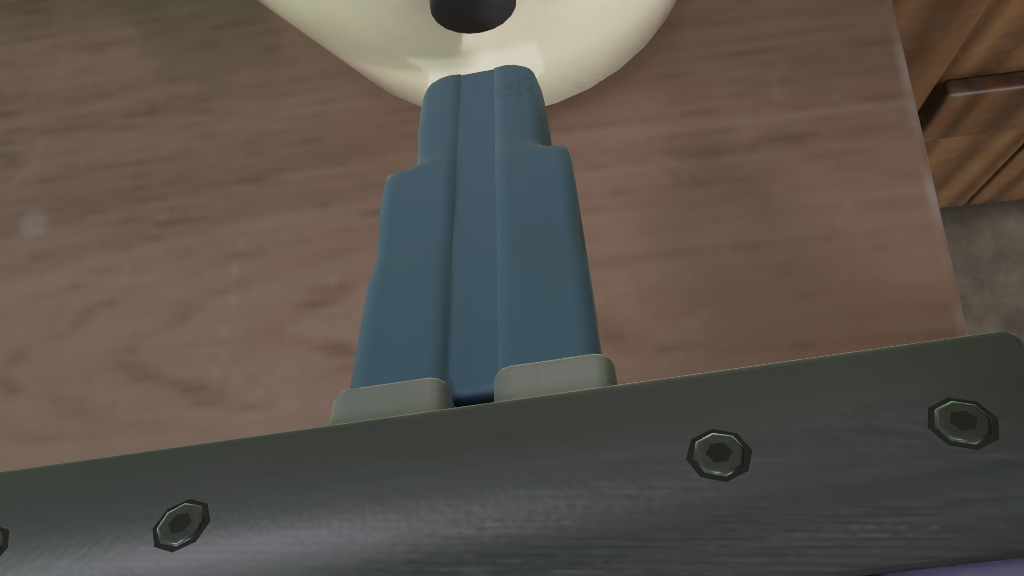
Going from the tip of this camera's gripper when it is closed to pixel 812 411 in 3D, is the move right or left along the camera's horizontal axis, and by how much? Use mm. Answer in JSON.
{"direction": "right", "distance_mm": 27}

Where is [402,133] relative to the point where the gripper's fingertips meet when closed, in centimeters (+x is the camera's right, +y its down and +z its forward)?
(-3.0, -2.0, 9.9)

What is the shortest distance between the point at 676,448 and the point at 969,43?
0.728 metres

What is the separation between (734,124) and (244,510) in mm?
200

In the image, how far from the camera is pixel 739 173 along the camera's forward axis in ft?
0.754

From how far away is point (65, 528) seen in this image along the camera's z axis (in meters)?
0.068

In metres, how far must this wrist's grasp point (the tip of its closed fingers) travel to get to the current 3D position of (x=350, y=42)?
0.057

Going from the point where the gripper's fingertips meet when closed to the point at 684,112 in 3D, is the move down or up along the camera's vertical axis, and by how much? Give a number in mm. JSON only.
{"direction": "up", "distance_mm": 24}

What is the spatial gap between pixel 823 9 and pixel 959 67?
550 mm

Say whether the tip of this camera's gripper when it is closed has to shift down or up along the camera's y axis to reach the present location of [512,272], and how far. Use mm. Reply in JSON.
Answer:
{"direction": "down", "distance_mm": 26}

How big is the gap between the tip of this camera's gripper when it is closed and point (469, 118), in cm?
2.2

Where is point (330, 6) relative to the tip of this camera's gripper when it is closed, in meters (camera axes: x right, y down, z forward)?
(-0.034, -0.031, 0.018)

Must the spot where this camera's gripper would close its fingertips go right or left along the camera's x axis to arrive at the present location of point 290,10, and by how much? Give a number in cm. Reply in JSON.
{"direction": "left", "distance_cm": 4.6}

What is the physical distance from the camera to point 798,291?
0.715ft

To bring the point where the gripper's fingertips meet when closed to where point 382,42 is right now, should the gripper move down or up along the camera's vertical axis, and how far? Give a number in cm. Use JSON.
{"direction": "up", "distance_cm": 2.7}

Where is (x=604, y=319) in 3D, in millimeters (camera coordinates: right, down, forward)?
(25, 9, 224)

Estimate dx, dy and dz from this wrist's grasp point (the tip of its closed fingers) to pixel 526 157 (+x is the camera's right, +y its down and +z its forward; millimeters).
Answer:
(5, 9, -35)

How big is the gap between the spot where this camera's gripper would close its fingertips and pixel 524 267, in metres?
0.060

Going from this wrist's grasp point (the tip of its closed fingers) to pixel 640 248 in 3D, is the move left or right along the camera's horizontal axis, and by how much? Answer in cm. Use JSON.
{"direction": "right", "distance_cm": 3.9}

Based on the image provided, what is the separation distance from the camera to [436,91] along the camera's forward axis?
13.8 cm
